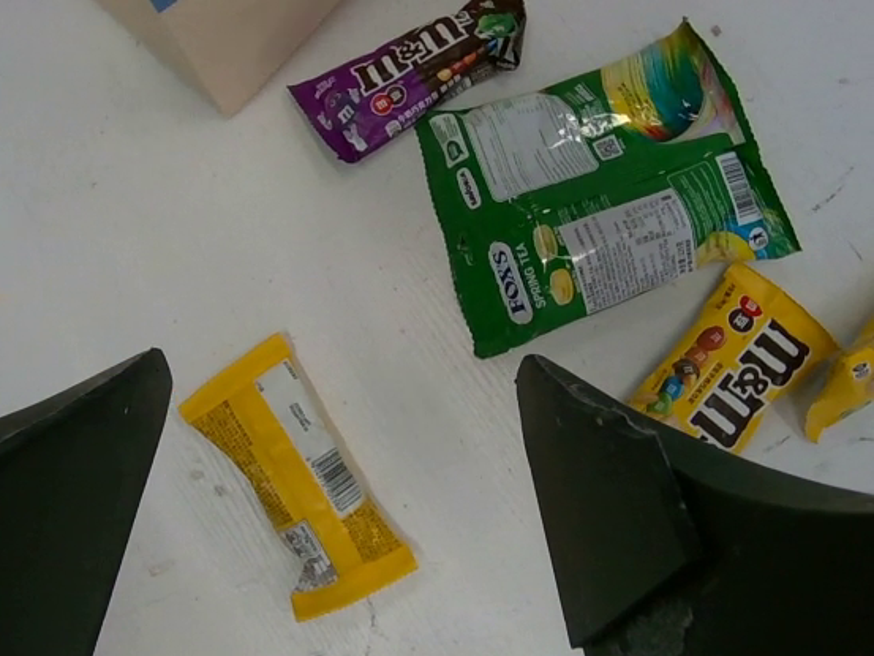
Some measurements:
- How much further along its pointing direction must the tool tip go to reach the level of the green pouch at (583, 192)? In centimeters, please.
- 16.1 cm more.
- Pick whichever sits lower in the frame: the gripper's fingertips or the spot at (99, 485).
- The spot at (99, 485) is lower in the frame.
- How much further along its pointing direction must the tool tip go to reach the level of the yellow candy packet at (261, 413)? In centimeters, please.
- 7.4 cm more.
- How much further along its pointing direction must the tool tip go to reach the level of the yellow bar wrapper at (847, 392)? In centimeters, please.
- 6.5 cm more.
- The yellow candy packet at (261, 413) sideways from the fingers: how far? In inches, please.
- About 1.9 in left.
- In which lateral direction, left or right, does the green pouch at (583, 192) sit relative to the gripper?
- It's right for the green pouch at (583, 192).
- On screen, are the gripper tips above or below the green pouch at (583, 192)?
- The gripper tips appear below the green pouch at (583, 192) in the shot.
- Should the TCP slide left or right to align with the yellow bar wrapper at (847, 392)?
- The answer is right.
